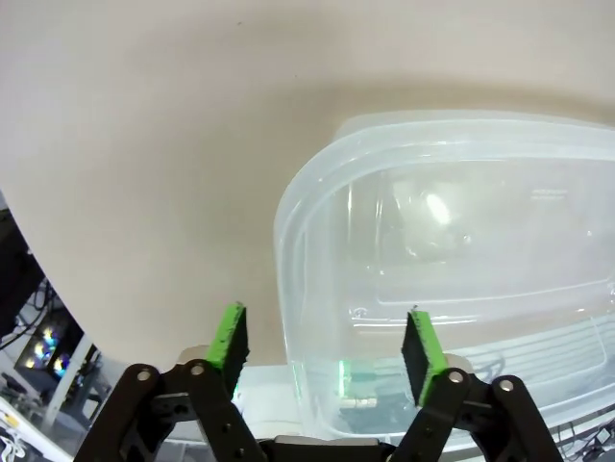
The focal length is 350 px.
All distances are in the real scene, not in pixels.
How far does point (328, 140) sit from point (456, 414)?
148mm

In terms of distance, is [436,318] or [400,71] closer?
[400,71]

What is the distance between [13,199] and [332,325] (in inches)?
11.19

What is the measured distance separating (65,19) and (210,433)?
226 millimetres

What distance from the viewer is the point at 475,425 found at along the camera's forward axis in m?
0.088

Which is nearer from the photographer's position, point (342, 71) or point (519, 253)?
point (342, 71)

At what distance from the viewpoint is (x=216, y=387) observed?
3.56 inches

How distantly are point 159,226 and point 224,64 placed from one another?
11.7 cm

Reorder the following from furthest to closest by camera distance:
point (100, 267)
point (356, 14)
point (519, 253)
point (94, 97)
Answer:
point (100, 267) > point (519, 253) > point (94, 97) > point (356, 14)

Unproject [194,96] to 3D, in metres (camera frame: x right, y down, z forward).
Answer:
(-0.062, -0.076, 0.173)

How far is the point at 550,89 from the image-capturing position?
0.512 feet

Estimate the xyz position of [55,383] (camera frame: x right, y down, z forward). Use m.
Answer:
(-1.201, 0.700, 1.240)

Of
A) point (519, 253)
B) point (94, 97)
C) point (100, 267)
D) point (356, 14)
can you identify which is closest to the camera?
point (356, 14)

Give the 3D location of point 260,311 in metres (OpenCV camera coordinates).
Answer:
(-0.036, 0.058, 0.262)

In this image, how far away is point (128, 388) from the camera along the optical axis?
0.084 m

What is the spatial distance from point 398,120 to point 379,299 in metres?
0.131

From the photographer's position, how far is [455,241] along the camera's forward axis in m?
0.218

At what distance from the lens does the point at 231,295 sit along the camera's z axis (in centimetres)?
25.3

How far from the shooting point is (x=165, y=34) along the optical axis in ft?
0.502

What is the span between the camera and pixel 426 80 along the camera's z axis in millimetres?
163

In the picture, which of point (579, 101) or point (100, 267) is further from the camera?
point (100, 267)

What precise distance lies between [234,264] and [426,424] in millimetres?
180

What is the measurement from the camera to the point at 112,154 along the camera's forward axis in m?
0.193
